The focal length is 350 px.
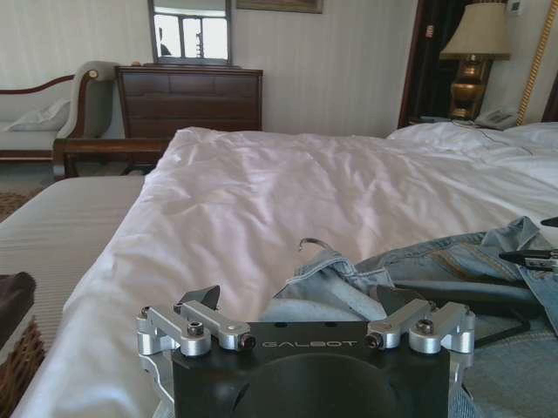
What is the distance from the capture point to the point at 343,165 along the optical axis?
1.074 m

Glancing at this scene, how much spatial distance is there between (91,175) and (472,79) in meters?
2.882

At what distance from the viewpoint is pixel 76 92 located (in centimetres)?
241.0

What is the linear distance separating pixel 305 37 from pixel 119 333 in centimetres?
343.5

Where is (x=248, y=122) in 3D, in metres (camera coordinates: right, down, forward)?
(-0.277, -0.786, 2.972)

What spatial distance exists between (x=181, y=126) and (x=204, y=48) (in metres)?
0.801

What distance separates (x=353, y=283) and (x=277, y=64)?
330.2cm

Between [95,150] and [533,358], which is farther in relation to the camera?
[95,150]

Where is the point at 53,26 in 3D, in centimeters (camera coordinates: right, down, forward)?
(-188.8, -155.1, 282.7)

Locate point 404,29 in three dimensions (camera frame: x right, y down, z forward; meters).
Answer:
(1.218, -1.824, 3.378)

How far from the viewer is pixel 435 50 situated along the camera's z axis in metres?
3.318

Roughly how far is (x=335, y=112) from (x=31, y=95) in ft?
9.000

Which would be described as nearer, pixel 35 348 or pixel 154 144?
pixel 35 348

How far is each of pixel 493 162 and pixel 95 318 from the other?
1.292 metres

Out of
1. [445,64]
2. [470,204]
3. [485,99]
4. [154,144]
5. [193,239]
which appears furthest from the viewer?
[445,64]

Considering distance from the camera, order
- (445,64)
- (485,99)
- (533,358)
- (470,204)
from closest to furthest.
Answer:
(533,358) < (470,204) < (485,99) < (445,64)

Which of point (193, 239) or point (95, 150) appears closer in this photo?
point (193, 239)

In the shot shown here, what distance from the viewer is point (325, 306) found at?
1.100 feet

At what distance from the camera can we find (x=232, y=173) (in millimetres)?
940

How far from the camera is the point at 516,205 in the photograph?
0.793 m

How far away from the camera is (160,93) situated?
275.5 cm

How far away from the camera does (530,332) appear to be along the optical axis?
405 mm

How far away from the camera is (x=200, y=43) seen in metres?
3.064
